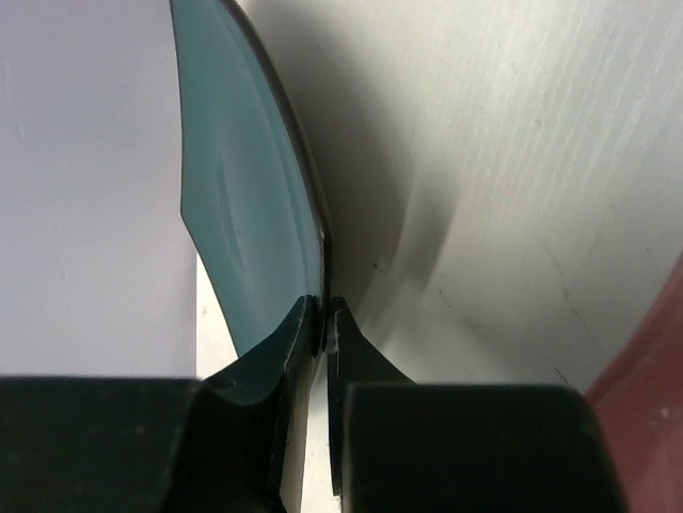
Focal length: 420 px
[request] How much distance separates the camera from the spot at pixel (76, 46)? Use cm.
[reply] About 25 centimeters
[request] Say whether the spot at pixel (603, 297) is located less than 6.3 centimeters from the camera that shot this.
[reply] No
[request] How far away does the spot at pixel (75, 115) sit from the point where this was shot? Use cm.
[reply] About 27 centimeters
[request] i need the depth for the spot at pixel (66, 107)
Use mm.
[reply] About 264 millimeters
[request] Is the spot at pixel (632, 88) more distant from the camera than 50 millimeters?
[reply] Yes
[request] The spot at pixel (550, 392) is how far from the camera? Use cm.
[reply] About 3 centimeters
